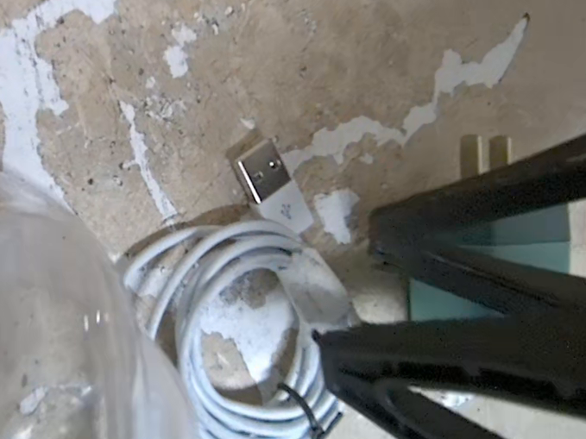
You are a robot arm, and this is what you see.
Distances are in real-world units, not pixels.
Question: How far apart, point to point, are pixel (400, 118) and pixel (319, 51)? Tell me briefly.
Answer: Roughly 3.6 centimetres in a straight line.

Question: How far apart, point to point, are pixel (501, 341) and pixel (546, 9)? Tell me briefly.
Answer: Roughly 16.7 centimetres in a straight line.

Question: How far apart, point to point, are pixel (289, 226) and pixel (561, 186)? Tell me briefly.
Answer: Roughly 6.3 centimetres in a straight line.

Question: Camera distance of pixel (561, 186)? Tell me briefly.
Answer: Roughly 15.3 centimetres.

